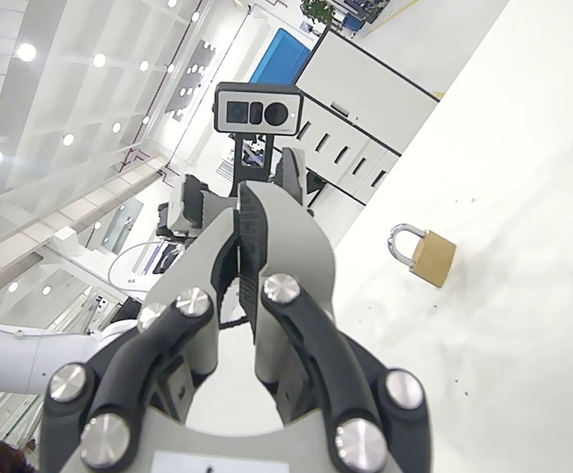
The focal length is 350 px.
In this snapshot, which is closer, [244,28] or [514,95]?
[514,95]

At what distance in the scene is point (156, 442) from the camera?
2.50 inches

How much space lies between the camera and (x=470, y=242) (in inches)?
13.60

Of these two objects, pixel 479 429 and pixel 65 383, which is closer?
pixel 65 383

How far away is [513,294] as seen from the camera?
0.277m

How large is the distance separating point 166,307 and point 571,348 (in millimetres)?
236

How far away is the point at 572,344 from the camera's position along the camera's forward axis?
221 millimetres

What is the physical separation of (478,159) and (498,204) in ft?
0.265

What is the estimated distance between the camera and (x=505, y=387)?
245mm

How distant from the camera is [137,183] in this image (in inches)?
242.07

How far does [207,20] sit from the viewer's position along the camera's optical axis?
565.3 cm

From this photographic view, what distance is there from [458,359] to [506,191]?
5.99 inches

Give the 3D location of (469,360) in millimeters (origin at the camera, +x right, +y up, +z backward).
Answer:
(131, -88, -281)

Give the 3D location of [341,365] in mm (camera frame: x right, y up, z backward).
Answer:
(11, -26, -76)

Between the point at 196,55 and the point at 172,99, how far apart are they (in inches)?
35.36

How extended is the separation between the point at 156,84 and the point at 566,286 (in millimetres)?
6844

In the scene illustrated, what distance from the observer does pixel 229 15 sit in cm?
563.3

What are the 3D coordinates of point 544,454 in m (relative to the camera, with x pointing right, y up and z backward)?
(0.133, -0.112, -0.202)

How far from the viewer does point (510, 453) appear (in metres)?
0.219

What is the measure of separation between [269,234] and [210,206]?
17.2 centimetres

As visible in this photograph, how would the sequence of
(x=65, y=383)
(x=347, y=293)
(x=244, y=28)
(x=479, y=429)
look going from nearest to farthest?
(x=65, y=383) < (x=479, y=429) < (x=347, y=293) < (x=244, y=28)

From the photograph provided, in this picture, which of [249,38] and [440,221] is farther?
[249,38]

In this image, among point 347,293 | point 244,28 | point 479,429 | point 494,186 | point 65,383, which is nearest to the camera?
point 65,383
